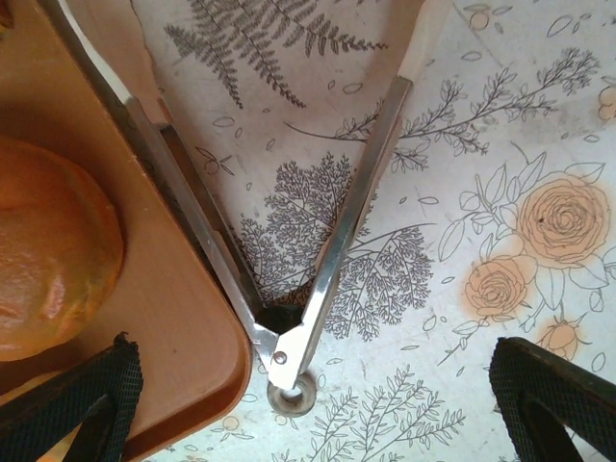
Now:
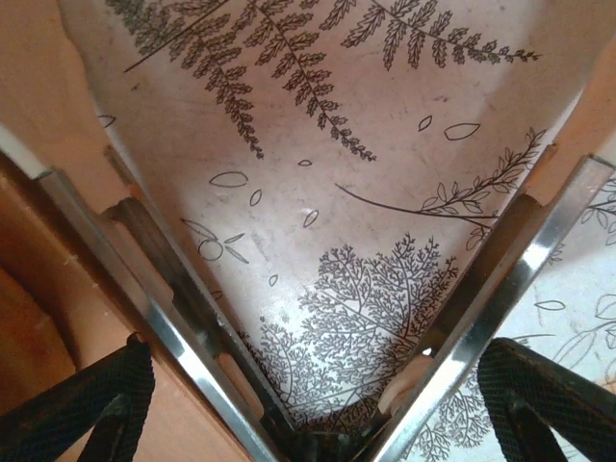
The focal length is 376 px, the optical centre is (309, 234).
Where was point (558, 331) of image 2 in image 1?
[438, 220]
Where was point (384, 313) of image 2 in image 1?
[319, 208]
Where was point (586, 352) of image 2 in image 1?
[461, 237]
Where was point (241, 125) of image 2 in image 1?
[231, 90]
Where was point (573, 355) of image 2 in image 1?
[453, 240]
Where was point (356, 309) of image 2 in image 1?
[301, 206]
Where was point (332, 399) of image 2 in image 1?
[290, 280]
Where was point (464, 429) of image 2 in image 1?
[387, 307]
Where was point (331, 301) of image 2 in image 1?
[285, 200]
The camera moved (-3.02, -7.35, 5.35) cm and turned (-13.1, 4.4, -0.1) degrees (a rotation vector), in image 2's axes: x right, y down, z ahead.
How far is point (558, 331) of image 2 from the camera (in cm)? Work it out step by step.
Match in image 1: (438, 220)
Lens distortion: small
Corrected for the turn = (438, 220) rotated by (13.1, -4.4, 0.1) degrees = (410, 133)
Shift in y = 133 - 331 = -198 px
Pixels from centre = 133 - 234 = -101 px
Depth = (focal length · move down - pixels from centre · move ahead) / shift = (376 · (-7.35) - (-101) · 5.35) / (-198) = (-2763.6 - (-540.35)) / (-198) = -2223.25 / (-198) = 11.2 cm
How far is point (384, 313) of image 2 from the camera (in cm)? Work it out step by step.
Match in image 1: (319, 208)
Lens distortion: small
Corrected for the turn = (319, 208) rotated by (13.1, -4.4, 0.1) degrees = (290, 119)
Shift in y = 119 - 313 = -194 px
Pixels from centre = 119 - 234 = -115 px
Depth = (focal length · move down - pixels from centre · move ahead) / shift = (376 · (-7.35) - (-115) · 5.35) / (-194) = (-2763.6 - (-615.25)) / (-194) = -2148.35 / (-194) = 11.1 cm
